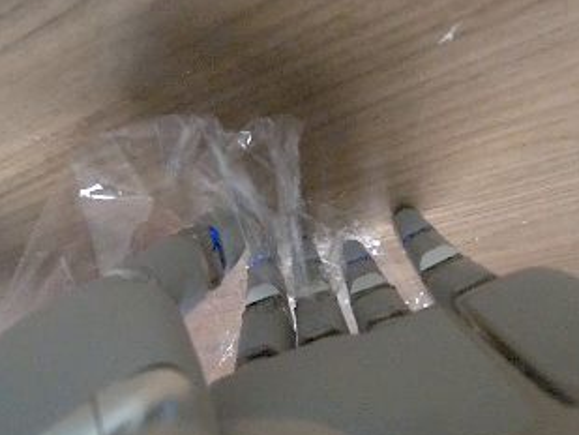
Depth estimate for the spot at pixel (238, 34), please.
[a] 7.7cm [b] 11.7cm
b

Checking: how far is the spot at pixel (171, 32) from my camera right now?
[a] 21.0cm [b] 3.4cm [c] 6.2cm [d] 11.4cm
d

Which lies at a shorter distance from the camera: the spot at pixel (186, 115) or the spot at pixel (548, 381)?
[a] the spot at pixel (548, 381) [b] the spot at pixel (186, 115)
a

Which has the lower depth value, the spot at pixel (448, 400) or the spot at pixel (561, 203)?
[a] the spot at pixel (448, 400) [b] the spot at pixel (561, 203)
a

